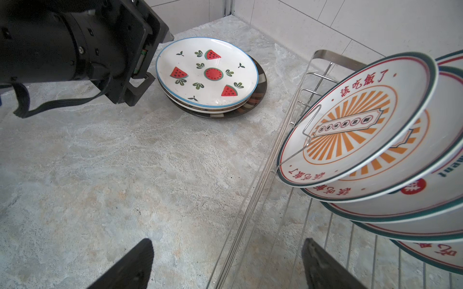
Prompt: Looking at the image, how far left or right of the fingertips is the prongs at [310, 120]?
Response: 146 mm right, roughly.

Prompt: how far forward along the approach axis is the prongs at [310, 120] relative to the finger tips
Response: 197 mm.

Prompt: in the cam frame, jaws up or down toward the prongs at [310, 120]
Response: Up, toward the prongs at [310, 120].

